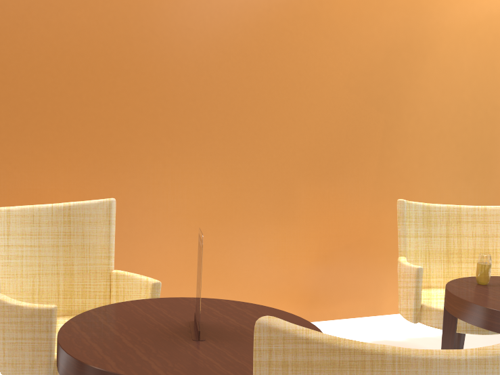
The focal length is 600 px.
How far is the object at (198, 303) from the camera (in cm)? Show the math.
Endpoints: (198, 232), (200, 341)
Physical size ~ 35.9 cm
Size in pixels = sqrt((200 - 198)**2 + (341 - 232)**2) = 109 px
Depth = focal length * physical size / size in pixels = 600 * 35.9 / 109 = 197.6 cm
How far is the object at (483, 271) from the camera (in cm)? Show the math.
Endpoints: (484, 254), (482, 284)
Physical size ~ 14.9 cm
Size in pixels = sqrt((484 - 482)**2 + (284 - 254)**2) = 30 px
Depth = focal length * physical size / size in pixels = 600 * 14.9 / 30 = 298.0 cm
